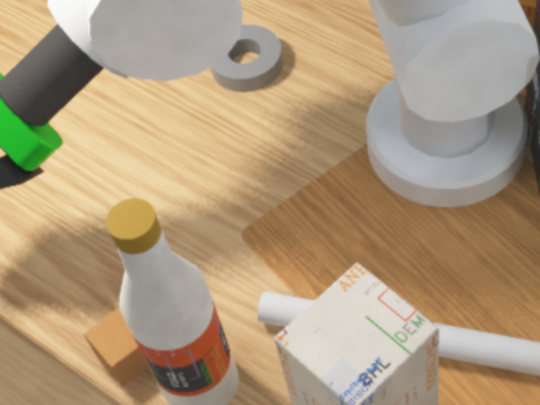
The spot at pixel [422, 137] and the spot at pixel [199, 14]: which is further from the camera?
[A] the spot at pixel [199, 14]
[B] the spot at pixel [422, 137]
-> B
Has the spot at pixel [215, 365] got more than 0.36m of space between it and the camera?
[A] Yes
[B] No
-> A
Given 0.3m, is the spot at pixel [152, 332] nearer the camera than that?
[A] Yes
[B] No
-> B
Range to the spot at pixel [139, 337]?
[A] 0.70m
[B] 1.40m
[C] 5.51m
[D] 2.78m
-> A
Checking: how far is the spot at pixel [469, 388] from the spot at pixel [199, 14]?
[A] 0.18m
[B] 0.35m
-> B
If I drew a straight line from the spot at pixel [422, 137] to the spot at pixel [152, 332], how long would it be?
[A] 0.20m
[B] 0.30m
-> B
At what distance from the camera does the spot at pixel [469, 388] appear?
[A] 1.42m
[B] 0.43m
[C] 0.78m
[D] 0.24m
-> C
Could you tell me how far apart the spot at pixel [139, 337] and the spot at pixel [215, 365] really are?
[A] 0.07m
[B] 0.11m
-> A
